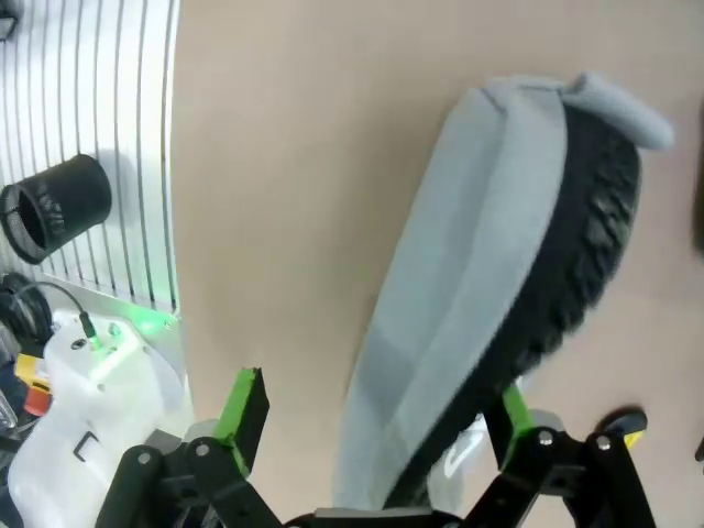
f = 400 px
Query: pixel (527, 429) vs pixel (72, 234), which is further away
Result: pixel (72, 234)
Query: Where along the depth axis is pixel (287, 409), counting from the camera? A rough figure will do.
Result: about 239 mm
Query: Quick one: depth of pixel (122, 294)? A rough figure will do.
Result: about 416 mm
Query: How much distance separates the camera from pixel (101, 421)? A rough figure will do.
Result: about 344 mm
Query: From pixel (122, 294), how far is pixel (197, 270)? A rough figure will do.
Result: about 286 mm
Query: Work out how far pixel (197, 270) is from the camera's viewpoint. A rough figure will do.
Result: about 202 mm
